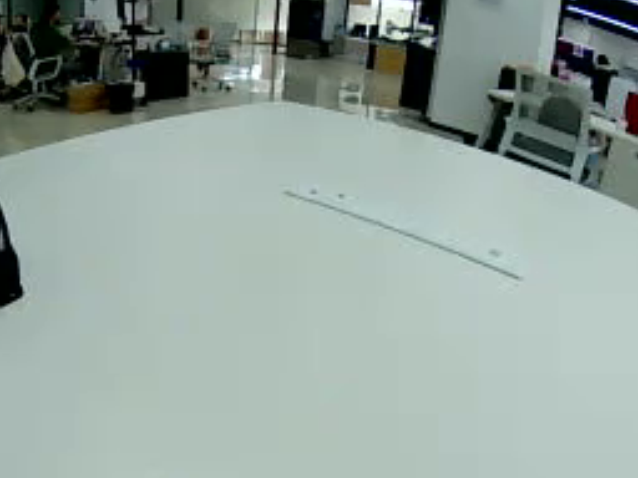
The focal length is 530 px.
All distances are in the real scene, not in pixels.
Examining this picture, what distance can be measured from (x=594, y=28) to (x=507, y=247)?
23.353 feet

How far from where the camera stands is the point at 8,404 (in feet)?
0.88

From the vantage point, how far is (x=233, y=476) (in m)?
0.25

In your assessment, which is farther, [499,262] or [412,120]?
[412,120]

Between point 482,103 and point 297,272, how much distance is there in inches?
206.37

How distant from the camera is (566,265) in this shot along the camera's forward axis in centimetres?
61.0

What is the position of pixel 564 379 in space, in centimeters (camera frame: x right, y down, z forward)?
(20.2, 10.1, 38.4)

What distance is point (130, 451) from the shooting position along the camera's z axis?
25.5cm

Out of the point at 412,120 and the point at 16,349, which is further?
the point at 412,120

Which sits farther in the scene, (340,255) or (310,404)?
(340,255)

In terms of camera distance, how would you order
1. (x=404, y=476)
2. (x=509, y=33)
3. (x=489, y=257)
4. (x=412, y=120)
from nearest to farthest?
1. (x=404, y=476)
2. (x=489, y=257)
3. (x=509, y=33)
4. (x=412, y=120)

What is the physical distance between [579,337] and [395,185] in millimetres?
383

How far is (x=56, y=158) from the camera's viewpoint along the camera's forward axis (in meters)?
0.75

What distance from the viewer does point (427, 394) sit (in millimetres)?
341

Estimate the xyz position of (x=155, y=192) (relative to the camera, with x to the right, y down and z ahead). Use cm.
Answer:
(-19.7, -6.1, 62.9)

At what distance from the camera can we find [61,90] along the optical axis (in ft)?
15.01

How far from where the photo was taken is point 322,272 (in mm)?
484

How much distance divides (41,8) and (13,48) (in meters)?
1.62

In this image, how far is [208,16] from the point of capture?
616.6cm

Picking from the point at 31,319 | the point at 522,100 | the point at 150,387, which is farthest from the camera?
the point at 522,100

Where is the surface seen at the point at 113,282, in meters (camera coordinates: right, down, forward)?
(-0.171, 0.033, 0.418)

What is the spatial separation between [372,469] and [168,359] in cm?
15.3

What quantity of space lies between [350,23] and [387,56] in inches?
26.46
